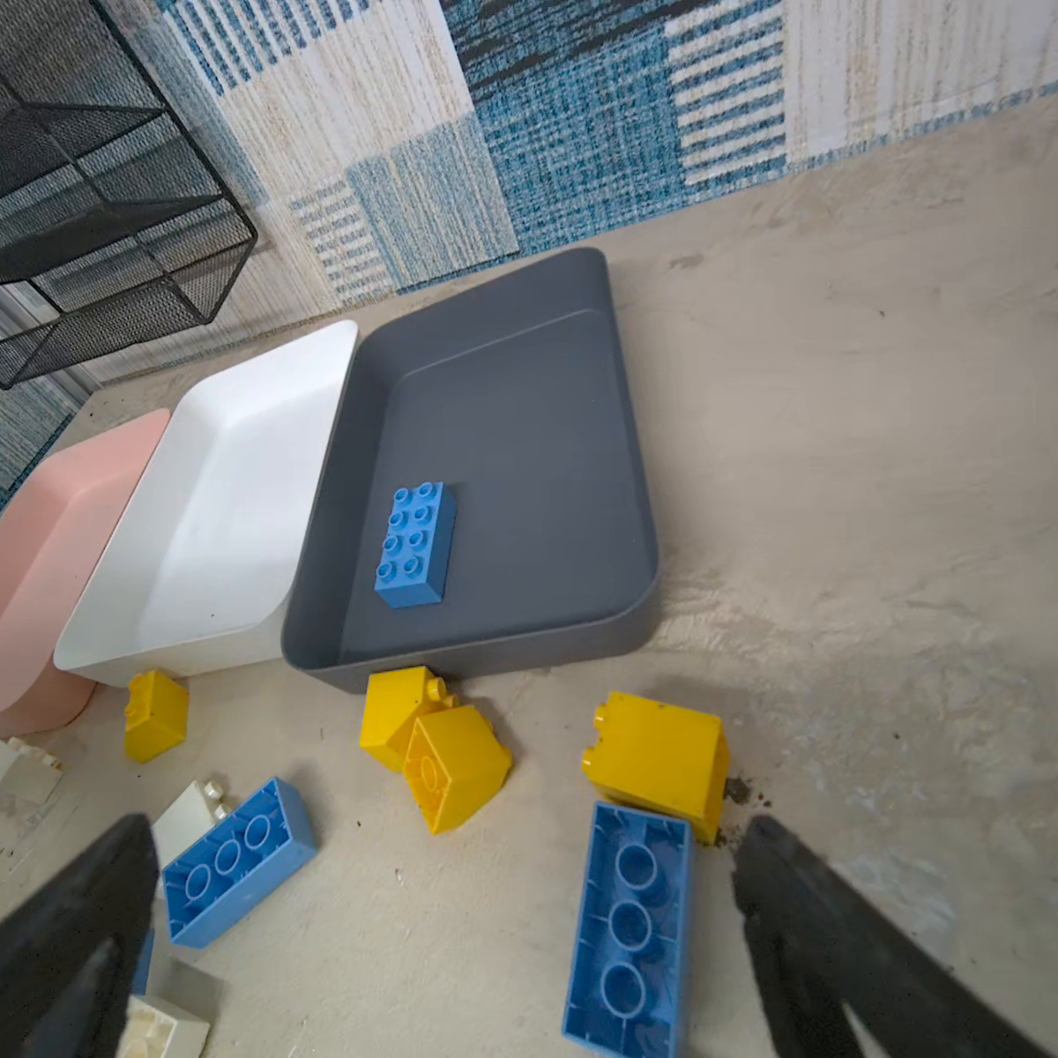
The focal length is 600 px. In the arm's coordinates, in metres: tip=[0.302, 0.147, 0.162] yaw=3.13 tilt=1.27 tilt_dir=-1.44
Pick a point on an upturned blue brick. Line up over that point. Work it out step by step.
Upturned blue brick: at (629, 926)
Going straight down, the gripper lands at: (622, 994)
Gap right in the picture ≈ 0.006 m
Gap up in the picture ≈ 0.017 m
Picture right, in the arm's axes = (cos(yaw), sin(yaw)) = (cos(3.13), sin(3.13)) = (-1.000, 0.012)
Picture up, in the arm's axes = (-sin(yaw), cos(yaw)) = (-0.012, -1.000)
Move = gap right × picture right + gap up × picture up = 0.006 × (-1.000, 0.012) + 0.017 × (-0.012, -1.000) = (-0.006, -0.017) m
Goal = tip + move = (0.302, 0.147) + (-0.006, -0.017) = (0.296, 0.130) m
Length of the move = √((-0.006)² + (-0.017)²) = 0.018 m
Lined up already (within 0.02 m)? 0.018 < 0.02, so yes
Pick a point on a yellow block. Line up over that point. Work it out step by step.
Yellow block: at (655, 752)
Going straight down, the gripper lands at: (622, 994)
Gap right in the picture ≈ 0.027 m
Gap up in the picture ≈ 0.059 m
Picture right, in the arm's axes = (cos(yaw), sin(yaw)) = (cos(3.13), sin(3.13)) = (-1.000, 0.012)
Picture up, in the arm's axes = (-sin(yaw), cos(yaw)) = (-0.012, -1.000)
Move = gap right × picture right + gap up × picture up = 0.027 × (-1.000, 0.012) + 0.059 × (-0.012, -1.000) = (-0.028, -0.059) m
Goal = tip + move = (0.302, 0.147) + (-0.028, -0.059) = (0.274, 0.088) m
Length of the move = √((-0.028)² + (-0.059)²) = 0.065 m
Lined up already (within 0.02 m)? 0.065 ≥ 0.02, so no
